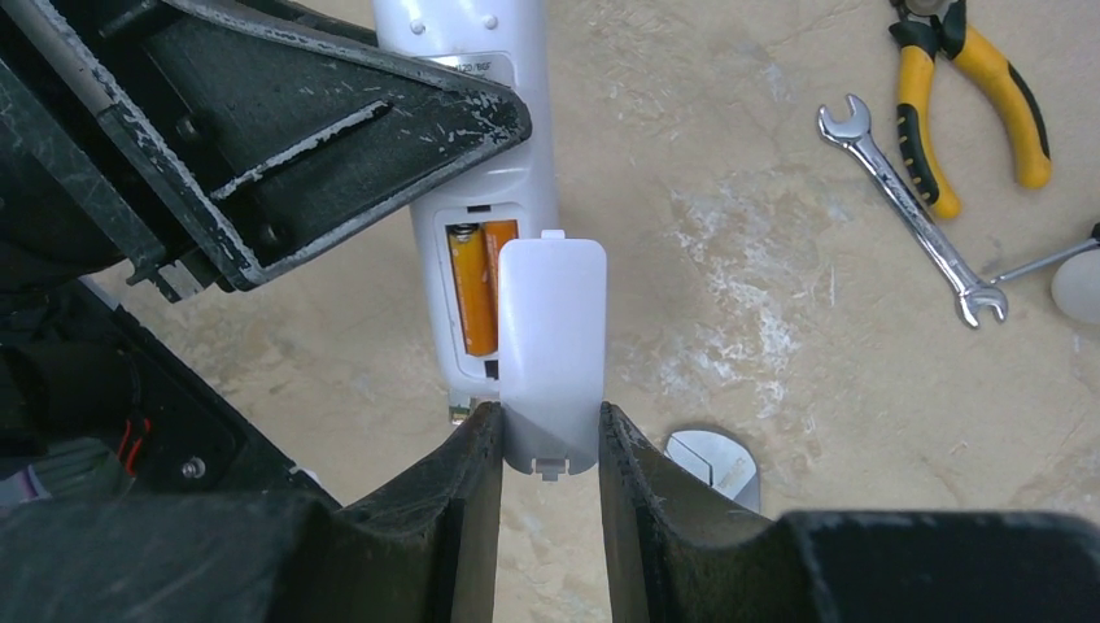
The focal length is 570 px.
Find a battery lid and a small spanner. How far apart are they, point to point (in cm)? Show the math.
Battery lid: at (551, 301), depth ≈ 14.1 cm
Small spanner: at (846, 135), depth ≈ 28.1 cm
Gap in the image plane ≈ 17.0 cm
Depth gap = 28.1 - 14.1 = 14.0 cm
Straight-line distance = sqrt(gap in the image plane^2 + depth gap^2) = sqrt(17.0^2 + 14.0^2) = 22.0 cm
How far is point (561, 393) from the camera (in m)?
0.15
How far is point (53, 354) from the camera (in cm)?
32.6
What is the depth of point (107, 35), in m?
0.12
